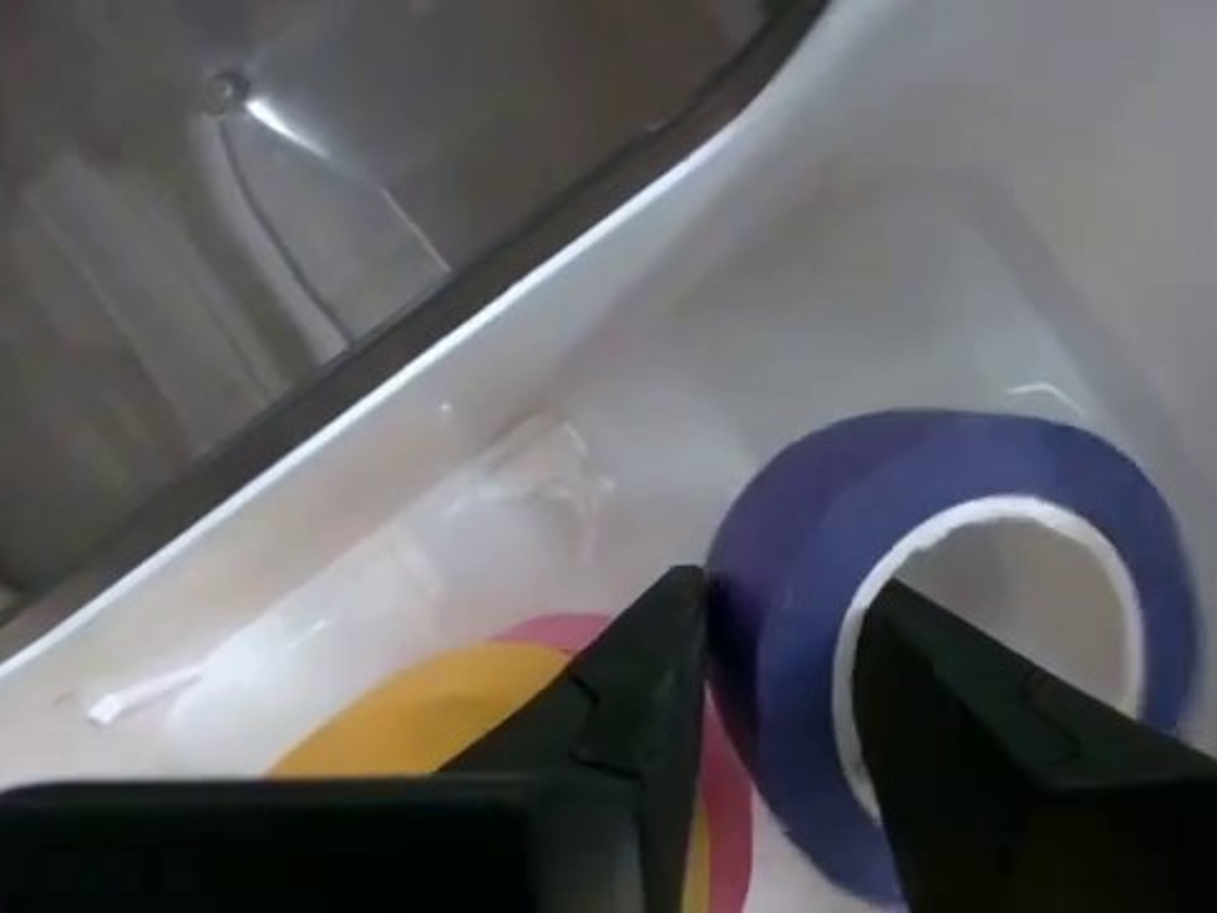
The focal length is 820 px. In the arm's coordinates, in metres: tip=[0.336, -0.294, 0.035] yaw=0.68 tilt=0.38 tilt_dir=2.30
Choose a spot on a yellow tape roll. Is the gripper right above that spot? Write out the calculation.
Yellow tape roll: at (437, 711)
Where the gripper would land: (784, 597)
Error right in the image: about -0.042 m
Error up in the image: about -0.012 m
Image right, in the arm's axes = (cos(yaw), sin(yaw)) = (cos(0.68), sin(0.68)) = (0.778, 0.629)
Image up, in the arm's axes = (-sin(yaw), cos(yaw)) = (-0.629, 0.778)
Move = error right * image right + error up * image up = -0.042 * (0.778, 0.629) + (-0.012) * (-0.629, 0.778) = (-0.025, -0.036) m
Goal = tip + move = (0.336, -0.294) + (-0.025, -0.036) = (0.311, -0.330) m
Length of the move = sqrt((-0.025)^2 + (-0.036)^2) = 0.044 m
Lined up (within 0.02 m)? 0.044 >= 0.02, so no
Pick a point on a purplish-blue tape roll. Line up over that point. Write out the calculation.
Purplish-blue tape roll: at (802, 538)
Where the gripper would land: (784, 597)
Error right in the image: about 0.000 m
Error up in the image: about 0.009 m
Image right, in the arm's axes = (cos(yaw), sin(yaw)) = (cos(0.68), sin(0.68)) = (0.778, 0.629)
Image up, in the arm's axes = (-sin(yaw), cos(yaw)) = (-0.629, 0.778)
Move = error right * image right + error up * image up = 0.000 * (0.778, 0.629) + 0.009 * (-0.629, 0.778) = (-0.006, 0.007) m
Goal = tip + move = (0.336, -0.294) + (-0.006, 0.007) = (0.330, -0.287) m
Length of the move = sqrt((-0.006)^2 + 0.007^2) = 0.009 m
Lined up before the move (within 0.02 m)? 0.009 < 0.02, so yes
